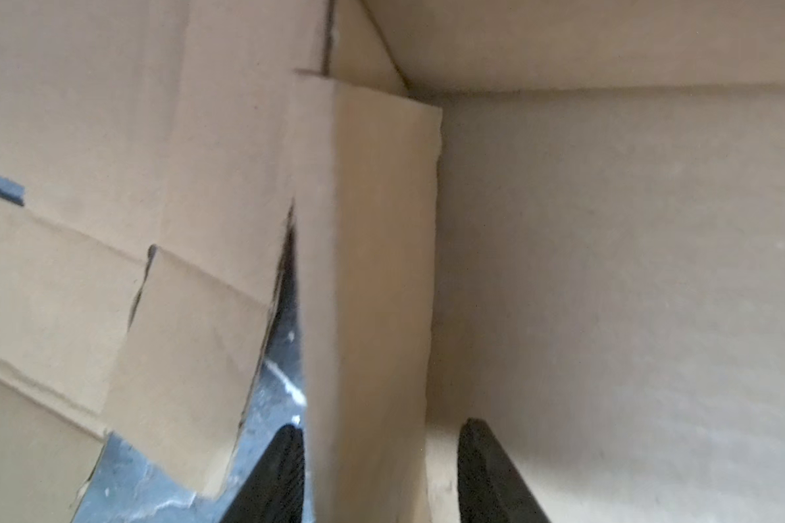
* **the box at (658, 248) axial distance ahead of gripper:** 0.018 m
* **sideways and up-down gripper shift to the box at (658, 248):** 0.060 m right, 0.038 m up
